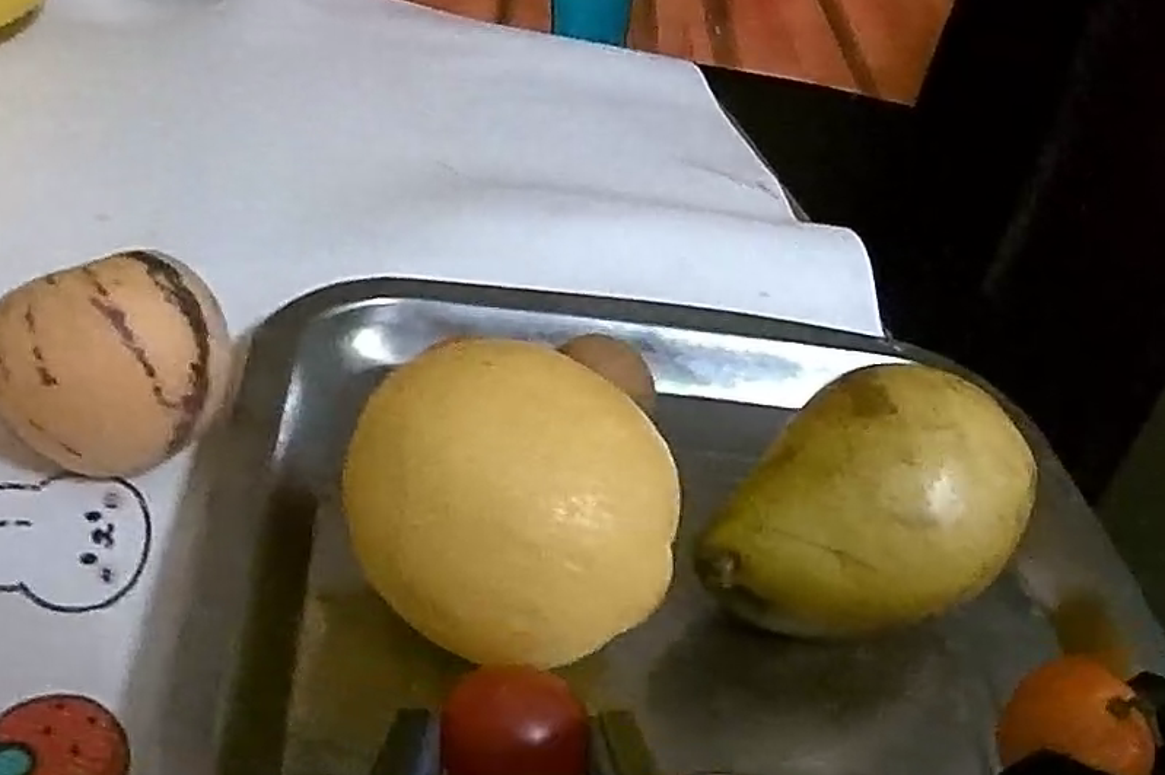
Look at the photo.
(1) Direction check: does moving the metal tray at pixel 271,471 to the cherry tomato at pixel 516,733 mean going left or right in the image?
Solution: right
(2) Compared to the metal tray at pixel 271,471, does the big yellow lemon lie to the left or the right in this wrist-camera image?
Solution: right
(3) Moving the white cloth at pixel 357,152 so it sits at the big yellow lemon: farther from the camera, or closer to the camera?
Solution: closer
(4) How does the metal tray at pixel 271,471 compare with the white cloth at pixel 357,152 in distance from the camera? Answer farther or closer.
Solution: closer
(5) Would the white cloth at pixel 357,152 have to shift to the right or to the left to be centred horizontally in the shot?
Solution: right
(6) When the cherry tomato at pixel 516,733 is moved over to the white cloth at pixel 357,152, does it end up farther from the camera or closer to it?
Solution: farther
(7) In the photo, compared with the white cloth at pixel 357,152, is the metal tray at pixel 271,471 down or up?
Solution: down
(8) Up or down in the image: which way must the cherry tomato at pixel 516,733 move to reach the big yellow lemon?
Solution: up
